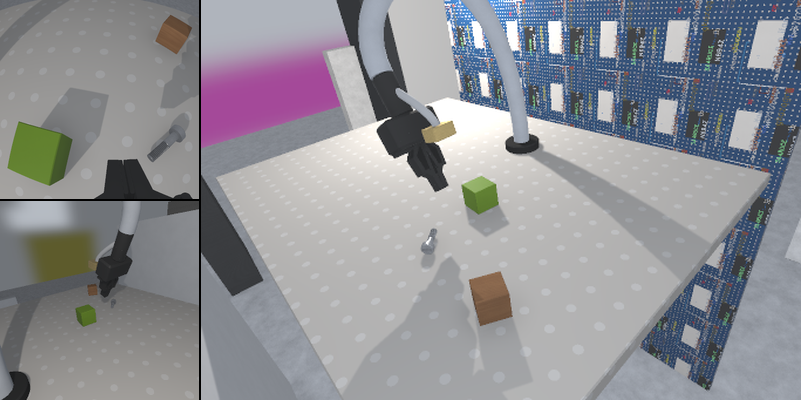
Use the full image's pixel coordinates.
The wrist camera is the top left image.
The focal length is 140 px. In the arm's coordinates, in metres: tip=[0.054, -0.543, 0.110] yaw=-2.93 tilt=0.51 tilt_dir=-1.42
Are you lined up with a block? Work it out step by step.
Block: pixel (39, 153)
Where the gripper would land: (113, 165)
Gap right in the image: about -0.070 m
Gap up in the image: about 0.012 m
Image right, in the arm's axes = (cos(yaw), sin(yaw)) = (cos(-2.93), sin(-2.93)) = (-0.978, -0.210)
Image up, in the arm's axes = (-sin(yaw), cos(yaw)) = (0.210, -0.978)
Move = gap right * image right + gap up * image up = -0.070 * (-0.978, -0.210) + 0.012 * (0.210, -0.978) = (0.071, 0.003) m
Goal = tip + move = (0.054, -0.543) + (0.071, 0.003) = (0.125, -0.540) m
Distance to move = sqrt(0.071^2 + 0.003^2) = 0.071 m
Lined up (within 0.02 m)? 0.071 >= 0.02, so no
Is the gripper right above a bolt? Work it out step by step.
Bolt: pixel (167, 142)
Where the gripper would land: (113, 165)
Gap right in the image: about 0.065 m
Gap up in the image: about 0.025 m
Image right, in the arm's axes = (cos(yaw), sin(yaw)) = (cos(-2.93), sin(-2.93)) = (-0.978, -0.210)
Image up, in the arm's axes = (-sin(yaw), cos(yaw)) = (0.210, -0.978)
Move = gap right * image right + gap up * image up = 0.065 * (-0.978, -0.210) + 0.025 * (0.210, -0.978) = (-0.058, -0.038) m
Goal = tip + move = (0.054, -0.543) + (-0.058, -0.038) = (-0.004, -0.581) m
Distance to move = sqrt((-0.058)^2 + (-0.038)^2) = 0.069 m
Lined up (within 0.02 m)? 0.069 >= 0.02, so no
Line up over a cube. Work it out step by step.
Cube: pixel (173, 33)
Where the gripper would land: (113, 165)
Gap right in the image: about 0.101 m
Gap up in the image: about 0.191 m
Image right, in the arm's axes = (cos(yaw), sin(yaw)) = (cos(-2.93), sin(-2.93)) = (-0.978, -0.210)
Image up, in the arm's axes = (-sin(yaw), cos(yaw)) = (0.210, -0.978)
Move = gap right * image right + gap up * image up = 0.101 * (-0.978, -0.210) + 0.191 * (0.210, -0.978) = (-0.059, -0.208) m
Goal = tip + move = (0.054, -0.543) + (-0.059, -0.208) = (-0.005, -0.751) m
Distance to move = sqrt((-0.059)^2 + (-0.208)^2) = 0.216 m
Lined up already (within 0.02 m)? 0.216 >= 0.02, so no
